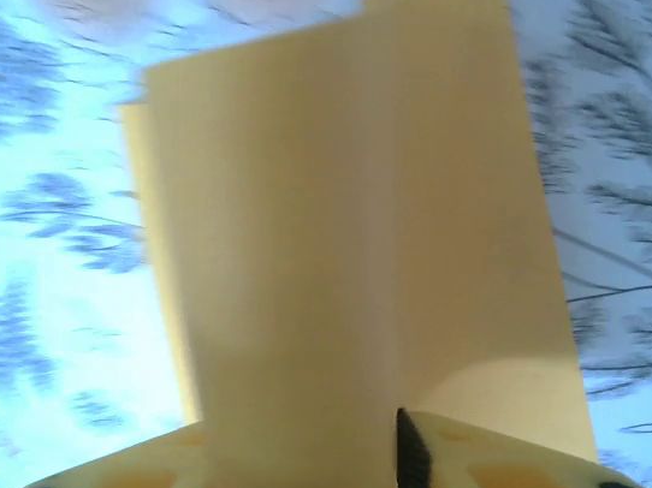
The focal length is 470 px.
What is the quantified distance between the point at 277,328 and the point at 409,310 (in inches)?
2.03

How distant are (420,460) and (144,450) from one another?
44 mm

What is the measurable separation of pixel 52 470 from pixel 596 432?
178 millimetres

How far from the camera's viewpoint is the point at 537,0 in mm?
85

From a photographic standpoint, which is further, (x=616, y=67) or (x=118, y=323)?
(x=118, y=323)

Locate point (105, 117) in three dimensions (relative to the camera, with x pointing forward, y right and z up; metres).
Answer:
(0.114, -0.054, 0.031)

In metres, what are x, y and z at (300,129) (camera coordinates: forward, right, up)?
(0.059, -0.003, 0.014)

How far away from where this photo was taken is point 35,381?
15.3cm

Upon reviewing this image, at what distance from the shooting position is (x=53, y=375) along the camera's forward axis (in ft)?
0.49

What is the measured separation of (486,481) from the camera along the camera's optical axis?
70 mm

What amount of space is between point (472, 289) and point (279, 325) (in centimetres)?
5.6

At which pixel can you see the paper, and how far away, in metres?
[314,243], 0.061 metres

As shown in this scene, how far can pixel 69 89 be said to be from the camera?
0.11 m

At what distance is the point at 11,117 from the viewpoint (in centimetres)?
12.1

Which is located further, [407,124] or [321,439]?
[407,124]

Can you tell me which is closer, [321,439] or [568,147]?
[321,439]

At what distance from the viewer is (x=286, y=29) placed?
0.10m

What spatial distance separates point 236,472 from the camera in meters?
0.06
